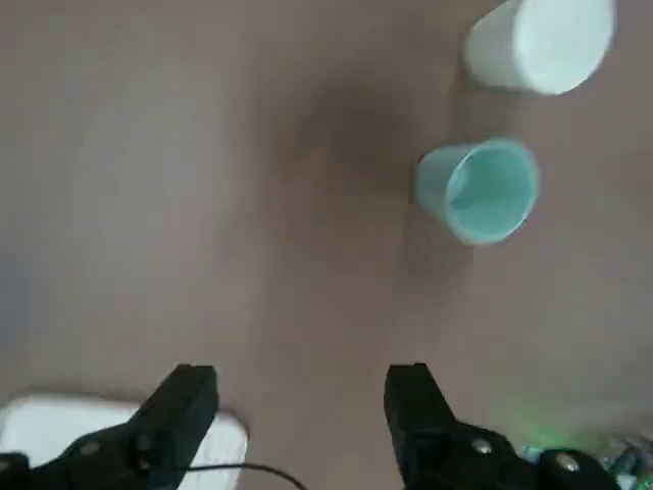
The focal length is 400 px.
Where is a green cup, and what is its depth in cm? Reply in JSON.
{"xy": [480, 188], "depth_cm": 35.2}
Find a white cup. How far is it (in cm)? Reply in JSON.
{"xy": [543, 46], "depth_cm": 27.4}
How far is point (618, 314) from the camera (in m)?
0.482
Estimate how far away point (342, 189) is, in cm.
35.3
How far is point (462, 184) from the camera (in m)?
0.367
